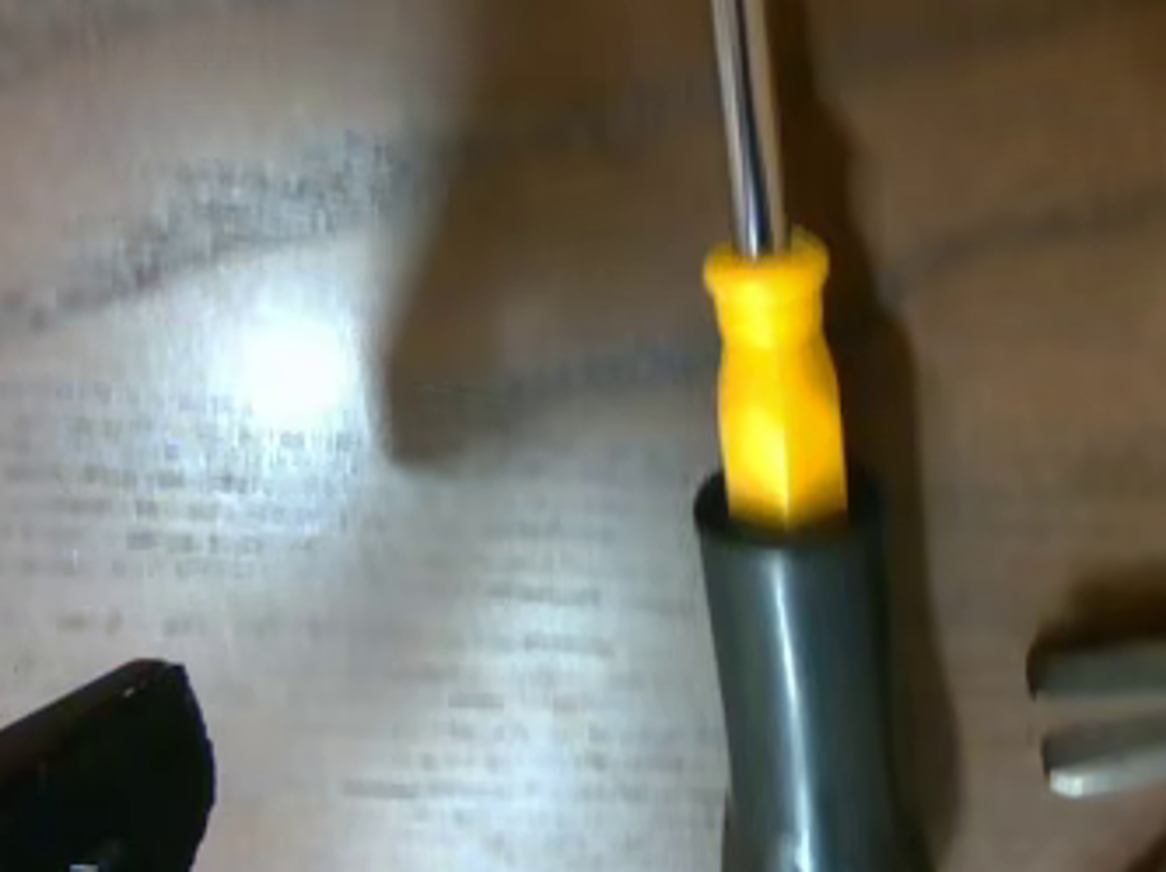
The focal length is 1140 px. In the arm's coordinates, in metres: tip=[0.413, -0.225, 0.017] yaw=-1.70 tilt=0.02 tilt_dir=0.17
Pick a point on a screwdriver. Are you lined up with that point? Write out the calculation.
Screwdriver: at (824, 866)
Spot straight below the gripper: (717, 652)
Offset right in the image ≈ 0.011 m
Offset up in the image ≈ -0.025 m
Image right, in the arm's axes = (cos(yaw), sin(yaw)) = (cos(-1.70), sin(-1.70)) = (-0.129, -0.992)
Image up, in the arm's axes = (-sin(yaw), cos(yaw)) = (0.992, -0.129)
Move = offset right * image right + offset up * image up = 0.011 * (-0.129, -0.992) + (-0.025) * (0.992, -0.129) = (-0.026, -0.008) m
Goal = tip + move = (0.413, -0.225) + (-0.026, -0.008) = (0.387, -0.233) m
Length of the move = sqrt((-0.026)^2 + (-0.008)^2) = 0.027 m
Lined up (within 0.02 m)? 0.027 >= 0.02, so no
